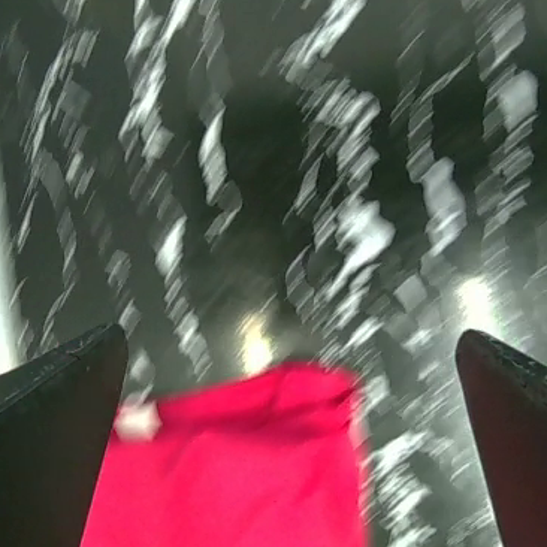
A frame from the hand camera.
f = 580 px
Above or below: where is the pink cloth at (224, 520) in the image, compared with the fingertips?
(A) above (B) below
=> B
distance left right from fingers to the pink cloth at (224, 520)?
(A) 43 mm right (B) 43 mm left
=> B
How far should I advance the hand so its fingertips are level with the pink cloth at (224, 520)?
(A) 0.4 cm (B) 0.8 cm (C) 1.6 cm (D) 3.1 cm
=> D
